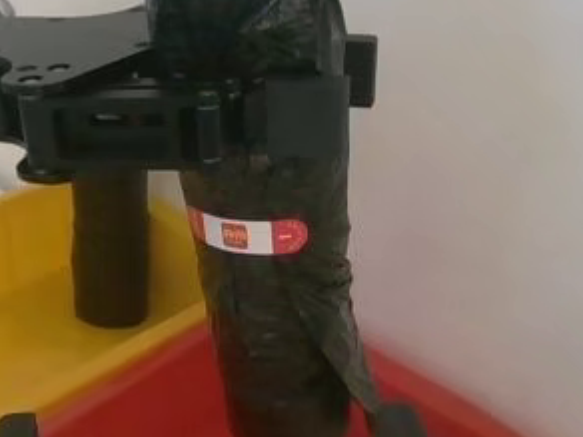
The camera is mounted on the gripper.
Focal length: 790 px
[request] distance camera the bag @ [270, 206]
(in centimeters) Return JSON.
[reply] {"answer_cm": 20}
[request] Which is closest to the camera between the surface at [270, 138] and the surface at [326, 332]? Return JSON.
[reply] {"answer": "surface at [270, 138]"}
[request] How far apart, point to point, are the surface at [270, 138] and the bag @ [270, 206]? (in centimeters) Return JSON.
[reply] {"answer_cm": 2}
